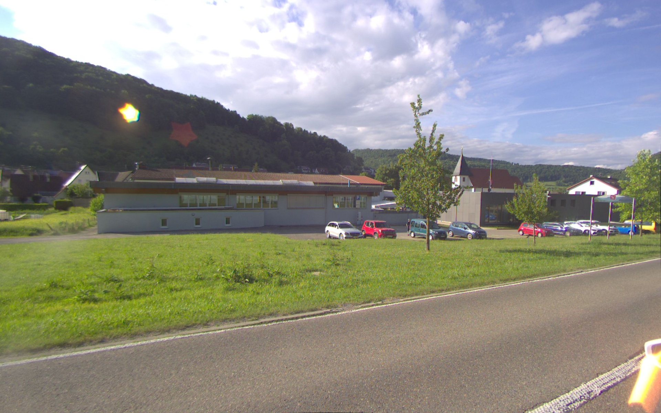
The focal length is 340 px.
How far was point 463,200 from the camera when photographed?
53.1m

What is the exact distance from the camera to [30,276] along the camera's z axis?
28.0ft

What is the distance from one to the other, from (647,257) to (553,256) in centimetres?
268

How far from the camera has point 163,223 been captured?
112 ft

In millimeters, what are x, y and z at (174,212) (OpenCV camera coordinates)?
(-16135, 347, 34375)

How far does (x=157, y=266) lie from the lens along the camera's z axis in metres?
9.83

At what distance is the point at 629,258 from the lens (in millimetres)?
11262

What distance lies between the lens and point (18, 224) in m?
30.0

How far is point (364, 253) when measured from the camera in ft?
45.1

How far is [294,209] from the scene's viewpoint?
41813 mm

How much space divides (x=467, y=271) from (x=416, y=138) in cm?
938

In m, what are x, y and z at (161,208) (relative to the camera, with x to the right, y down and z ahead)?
(-17.14, -0.03, 33.81)

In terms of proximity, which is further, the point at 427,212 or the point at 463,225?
the point at 463,225

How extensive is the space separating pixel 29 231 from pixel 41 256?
21297mm

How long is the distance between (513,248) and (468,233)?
17946mm

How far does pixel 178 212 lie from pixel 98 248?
19.9 m

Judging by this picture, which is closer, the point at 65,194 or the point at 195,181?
the point at 195,181

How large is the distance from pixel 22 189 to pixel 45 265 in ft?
303

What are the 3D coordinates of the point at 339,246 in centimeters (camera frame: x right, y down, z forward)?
(34, 186, 1719)

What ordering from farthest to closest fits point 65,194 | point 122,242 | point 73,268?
point 65,194
point 122,242
point 73,268

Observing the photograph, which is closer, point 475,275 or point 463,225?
point 475,275

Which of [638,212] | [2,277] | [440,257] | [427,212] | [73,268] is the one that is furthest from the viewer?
[638,212]

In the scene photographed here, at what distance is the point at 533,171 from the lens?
22.2 metres
